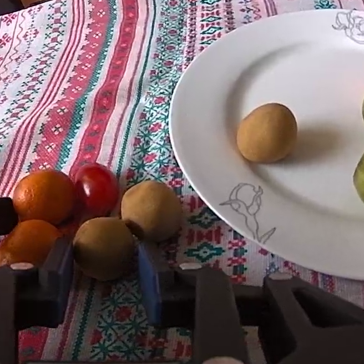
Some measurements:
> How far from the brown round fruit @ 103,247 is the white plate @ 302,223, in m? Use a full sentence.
The vector from the white plate @ 302,223 to the brown round fruit @ 103,247 has a length of 0.081 m.
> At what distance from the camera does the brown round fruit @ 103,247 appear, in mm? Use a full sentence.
The camera is separated from the brown round fruit @ 103,247 by 157 mm.
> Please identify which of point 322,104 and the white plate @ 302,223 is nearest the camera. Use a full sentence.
Depth-wise, of point 322,104 and the white plate @ 302,223, the nearer is the white plate @ 302,223.
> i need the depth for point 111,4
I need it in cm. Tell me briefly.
Measured from the camera, point 111,4 is 33.9 cm away.
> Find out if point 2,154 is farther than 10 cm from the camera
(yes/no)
yes
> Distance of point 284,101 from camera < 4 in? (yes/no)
no
